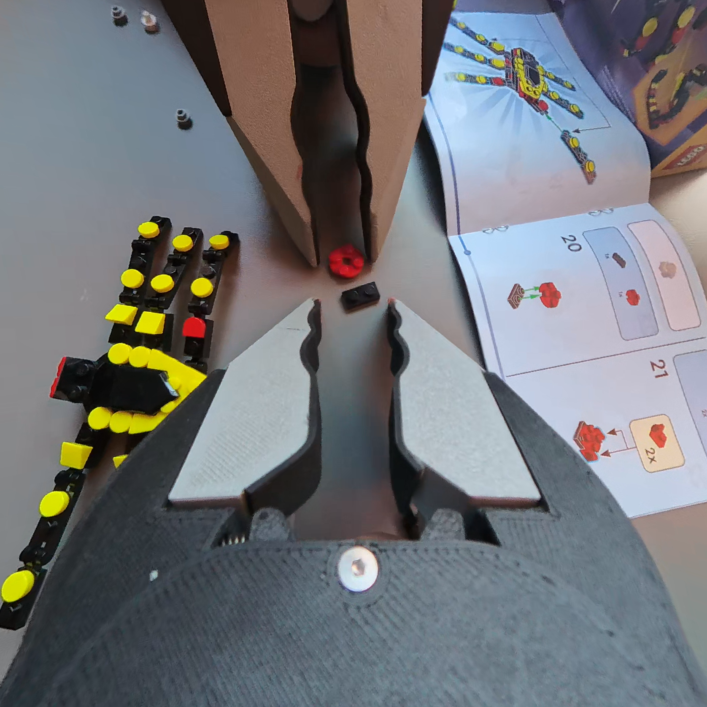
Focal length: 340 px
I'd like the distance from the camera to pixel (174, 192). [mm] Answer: Estimated at 165 millimetres.
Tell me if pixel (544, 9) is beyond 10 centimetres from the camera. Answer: Yes
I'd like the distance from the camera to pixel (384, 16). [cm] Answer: The depth is 10.3 centimetres.
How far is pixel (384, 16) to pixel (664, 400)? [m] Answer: Just about 0.183 metres.
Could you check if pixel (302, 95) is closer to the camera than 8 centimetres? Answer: No
